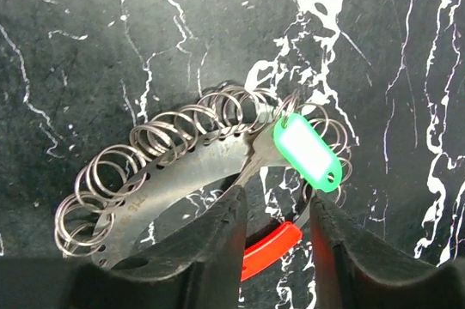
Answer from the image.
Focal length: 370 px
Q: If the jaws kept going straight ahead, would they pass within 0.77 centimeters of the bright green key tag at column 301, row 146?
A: nope
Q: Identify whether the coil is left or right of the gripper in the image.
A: left
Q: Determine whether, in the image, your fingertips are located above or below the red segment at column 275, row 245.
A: above
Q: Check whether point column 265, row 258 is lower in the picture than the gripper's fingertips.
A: yep
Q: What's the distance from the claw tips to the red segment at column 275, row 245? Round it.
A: about 8 centimeters
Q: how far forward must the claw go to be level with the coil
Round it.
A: about 5 centimeters
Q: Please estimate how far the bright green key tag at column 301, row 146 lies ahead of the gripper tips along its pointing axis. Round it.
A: about 4 centimeters
